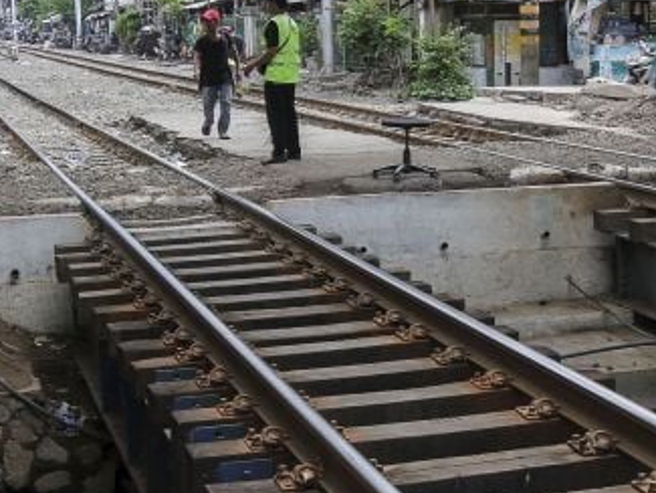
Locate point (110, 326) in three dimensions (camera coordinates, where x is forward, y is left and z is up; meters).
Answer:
(7.69, 1.25, -0.46)

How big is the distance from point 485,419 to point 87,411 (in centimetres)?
349

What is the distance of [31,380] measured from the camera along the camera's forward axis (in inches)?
335

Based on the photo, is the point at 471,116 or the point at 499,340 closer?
the point at 499,340

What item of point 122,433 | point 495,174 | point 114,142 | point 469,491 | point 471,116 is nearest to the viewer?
point 469,491

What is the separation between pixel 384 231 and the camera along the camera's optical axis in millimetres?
10927

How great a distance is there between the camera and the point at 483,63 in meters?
38.0

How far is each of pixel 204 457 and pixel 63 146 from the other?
14.5 meters

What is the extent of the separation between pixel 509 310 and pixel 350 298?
10.4ft

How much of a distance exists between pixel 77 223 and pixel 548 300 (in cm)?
392

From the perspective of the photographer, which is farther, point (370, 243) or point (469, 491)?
point (370, 243)

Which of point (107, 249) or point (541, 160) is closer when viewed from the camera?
point (107, 249)

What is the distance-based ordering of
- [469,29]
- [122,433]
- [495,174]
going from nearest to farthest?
[122,433] < [495,174] < [469,29]

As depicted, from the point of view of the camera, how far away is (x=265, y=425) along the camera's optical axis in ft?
19.2

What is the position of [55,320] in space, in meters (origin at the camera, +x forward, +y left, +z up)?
(9.81, 1.98, -0.54)

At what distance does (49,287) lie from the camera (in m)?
9.89

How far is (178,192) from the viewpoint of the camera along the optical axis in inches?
495

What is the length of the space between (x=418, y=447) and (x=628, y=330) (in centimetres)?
554

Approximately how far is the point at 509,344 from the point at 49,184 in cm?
829

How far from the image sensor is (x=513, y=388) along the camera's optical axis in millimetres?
6060

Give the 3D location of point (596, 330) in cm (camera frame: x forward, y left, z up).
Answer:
(1071, -222, -70)

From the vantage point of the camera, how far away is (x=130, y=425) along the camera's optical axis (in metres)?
7.51

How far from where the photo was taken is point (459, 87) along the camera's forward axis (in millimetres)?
28288
